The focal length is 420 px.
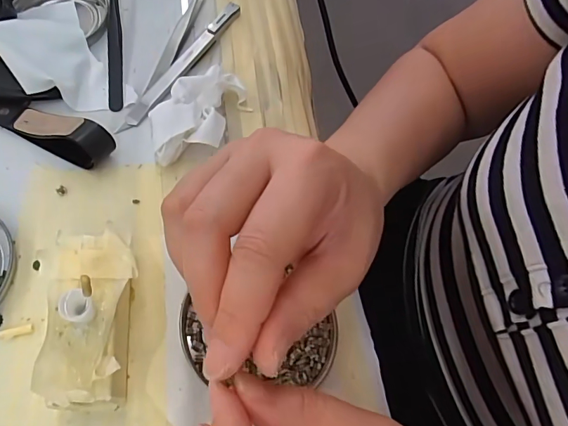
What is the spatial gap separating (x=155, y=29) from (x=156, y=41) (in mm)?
14

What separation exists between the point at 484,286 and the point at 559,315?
0.04 m

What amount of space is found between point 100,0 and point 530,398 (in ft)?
1.28

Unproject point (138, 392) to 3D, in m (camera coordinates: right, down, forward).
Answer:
(-0.075, 0.091, 0.211)

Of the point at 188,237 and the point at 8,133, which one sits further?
the point at 8,133

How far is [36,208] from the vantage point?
24.2cm

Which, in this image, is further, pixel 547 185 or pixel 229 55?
pixel 229 55

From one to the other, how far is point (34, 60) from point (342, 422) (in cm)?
28.2

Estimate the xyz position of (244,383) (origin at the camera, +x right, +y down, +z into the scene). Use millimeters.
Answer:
(-15, 57, 147)

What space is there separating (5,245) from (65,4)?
20.2cm

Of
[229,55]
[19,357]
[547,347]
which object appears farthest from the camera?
[229,55]

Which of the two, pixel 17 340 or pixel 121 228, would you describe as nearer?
pixel 17 340

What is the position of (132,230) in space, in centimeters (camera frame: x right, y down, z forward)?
(-9.2, 1.0, 24.5)

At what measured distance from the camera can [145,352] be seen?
219mm

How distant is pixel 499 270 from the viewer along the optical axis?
25.1 centimetres

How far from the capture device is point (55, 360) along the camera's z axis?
0.18 metres

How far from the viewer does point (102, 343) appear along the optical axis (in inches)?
7.32

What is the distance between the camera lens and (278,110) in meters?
0.29

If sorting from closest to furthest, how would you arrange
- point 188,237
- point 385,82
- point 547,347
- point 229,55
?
point 188,237
point 547,347
point 229,55
point 385,82

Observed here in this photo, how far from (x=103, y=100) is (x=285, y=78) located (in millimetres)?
132

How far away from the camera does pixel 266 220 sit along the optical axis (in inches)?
5.76

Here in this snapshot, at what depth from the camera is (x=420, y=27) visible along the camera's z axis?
1.81 metres

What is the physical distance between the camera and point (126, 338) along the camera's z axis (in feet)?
0.72
